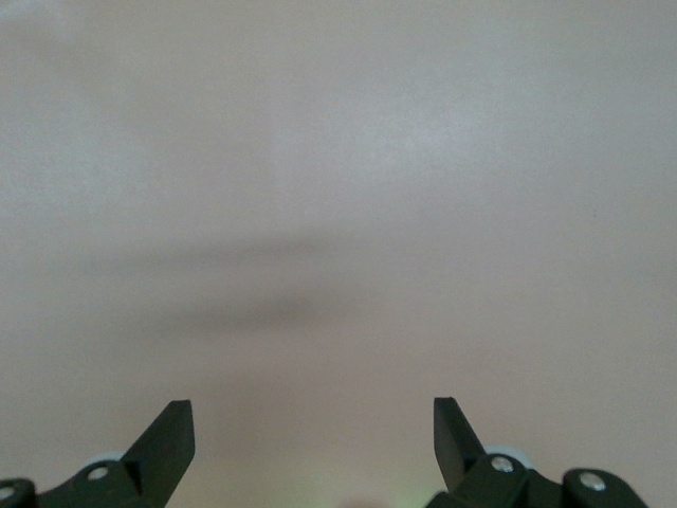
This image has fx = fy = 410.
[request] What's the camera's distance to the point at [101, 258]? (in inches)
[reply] 25.4 in
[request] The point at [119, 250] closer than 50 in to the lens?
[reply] yes
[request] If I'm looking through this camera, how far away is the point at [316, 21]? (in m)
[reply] 0.572 m
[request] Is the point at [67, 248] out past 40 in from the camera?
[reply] no
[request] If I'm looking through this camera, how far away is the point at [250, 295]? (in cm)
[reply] 64.9 cm
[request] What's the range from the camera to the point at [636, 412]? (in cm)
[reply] 66.4 cm
